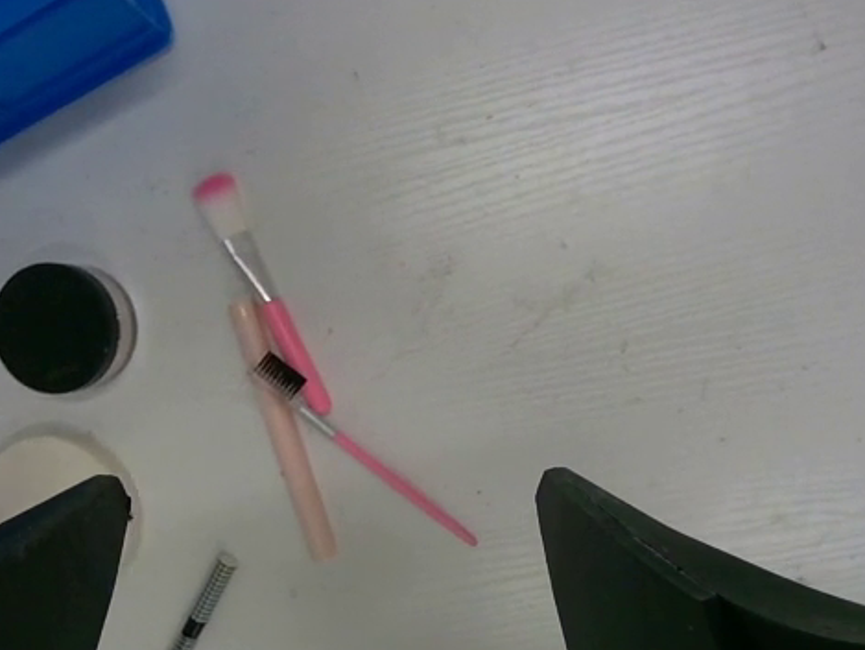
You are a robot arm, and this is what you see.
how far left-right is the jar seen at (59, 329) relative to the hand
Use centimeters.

Left 13.1 cm.

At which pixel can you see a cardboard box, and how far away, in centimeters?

Cardboard box not found.

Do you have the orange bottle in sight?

No.

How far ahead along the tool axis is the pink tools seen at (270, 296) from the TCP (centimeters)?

17.2 cm.

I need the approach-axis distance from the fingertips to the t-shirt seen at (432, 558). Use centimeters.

T-shirt not found.

